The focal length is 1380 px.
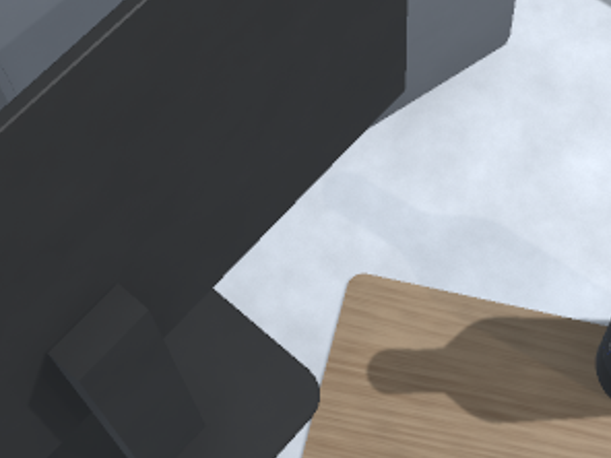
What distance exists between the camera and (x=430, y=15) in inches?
41.39

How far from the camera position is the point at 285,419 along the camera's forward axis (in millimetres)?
1060

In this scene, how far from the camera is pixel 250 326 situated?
1.089 metres

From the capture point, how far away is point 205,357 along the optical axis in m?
1.082

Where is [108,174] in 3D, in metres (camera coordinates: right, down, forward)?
(-0.100, -0.028, 0.721)

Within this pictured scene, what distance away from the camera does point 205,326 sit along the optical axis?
1.092m

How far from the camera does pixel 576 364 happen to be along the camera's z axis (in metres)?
1.072

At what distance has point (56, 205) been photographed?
0.699 m

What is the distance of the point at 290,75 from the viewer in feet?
2.693

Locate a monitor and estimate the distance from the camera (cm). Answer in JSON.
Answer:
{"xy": [38, 289], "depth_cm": 74.6}
